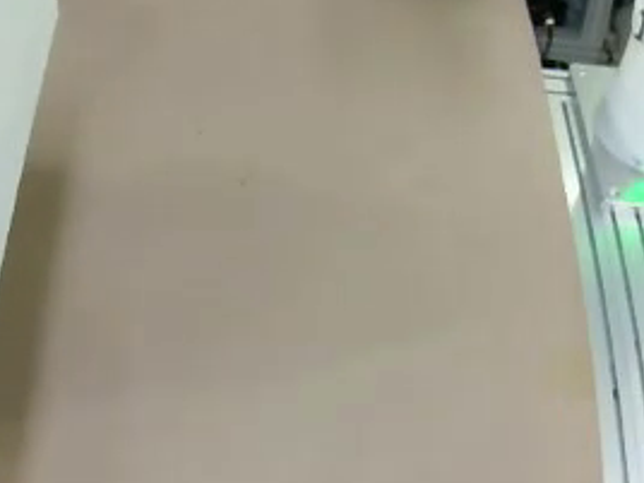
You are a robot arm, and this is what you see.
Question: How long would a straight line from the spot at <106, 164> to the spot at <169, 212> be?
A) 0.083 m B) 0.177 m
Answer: A

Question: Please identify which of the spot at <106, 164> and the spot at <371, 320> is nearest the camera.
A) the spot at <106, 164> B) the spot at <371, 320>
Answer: B

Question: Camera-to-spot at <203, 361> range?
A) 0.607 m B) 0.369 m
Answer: A

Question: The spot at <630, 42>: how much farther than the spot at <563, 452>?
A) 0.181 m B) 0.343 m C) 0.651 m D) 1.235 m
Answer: B

